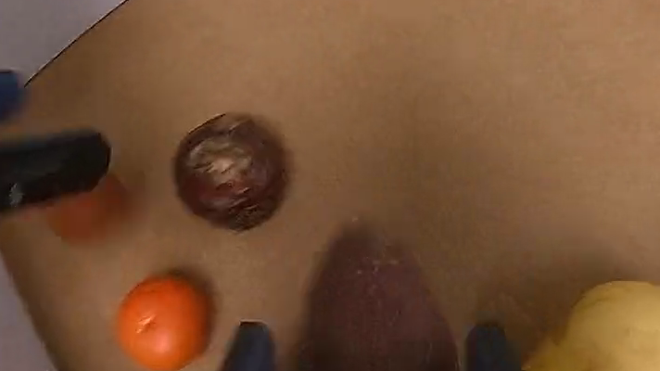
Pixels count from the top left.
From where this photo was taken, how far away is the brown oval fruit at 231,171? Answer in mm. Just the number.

197

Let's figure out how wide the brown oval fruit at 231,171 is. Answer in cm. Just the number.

4.3

